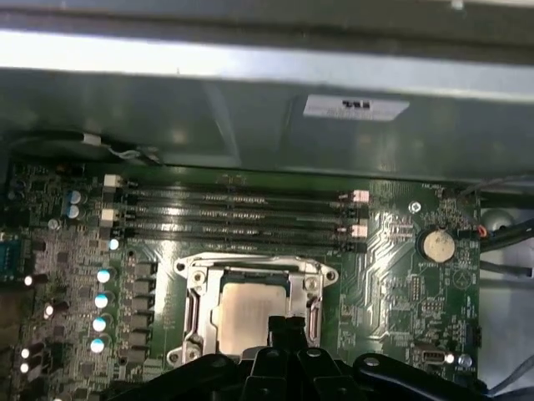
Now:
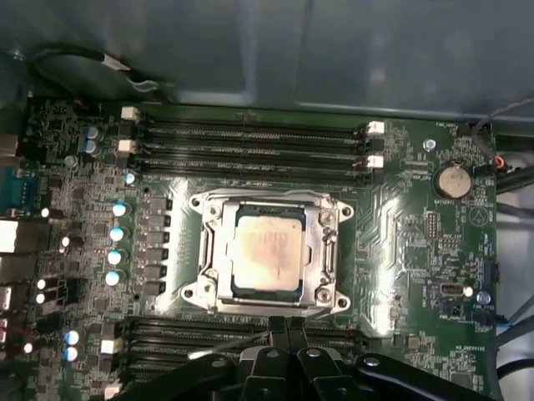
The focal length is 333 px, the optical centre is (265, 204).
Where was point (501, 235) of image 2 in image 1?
[483, 294]
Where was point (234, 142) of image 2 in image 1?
[218, 206]
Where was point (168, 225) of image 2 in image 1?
[154, 289]
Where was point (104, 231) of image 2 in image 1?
[89, 295]
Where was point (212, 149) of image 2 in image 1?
[197, 213]
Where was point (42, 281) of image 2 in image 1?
[26, 351]
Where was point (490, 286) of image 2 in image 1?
[472, 348]
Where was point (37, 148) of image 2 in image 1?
[20, 212]
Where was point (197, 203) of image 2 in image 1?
[182, 267]
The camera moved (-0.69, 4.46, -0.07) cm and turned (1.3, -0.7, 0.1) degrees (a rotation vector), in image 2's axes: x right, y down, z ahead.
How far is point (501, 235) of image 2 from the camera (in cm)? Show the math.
Same point in image 1: (483, 294)
Lens distortion: small
With the camera's turn undone = (483, 294) rotated by (-1.3, 0.7, -0.1) degrees = (490, 303)
Parallax in y = 303 − 235 = 68 px
Pixels from centre = 303 − 204 = 99 px
Depth = (focal length × move down − pixels from centre × move ahead) / parallax = (333 × 4.46 − 99 × (-0.07)) / 68 = (1485.18 − (-6.93)) / 68 = 1492.11 / 68 = 21.9 cm
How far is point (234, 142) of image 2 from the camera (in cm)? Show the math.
Same point in image 1: (218, 206)
Lens distortion: small
With the camera's turn undone = (218, 206) rotated by (-1.3, 0.7, -0.1) degrees = (222, 214)
Parallax in y = 214 − 142 = 72 px
Pixels from centre = 214 − 204 = 10 px
Depth = (focal length × move down − pixels from centre × move ahead) / parallax = (333 × 4.46 − 10 × (-0.07)) / 72 = (1485.18 − (-0.7)) / 72 = 1485.88 / 72 = 20.6 cm
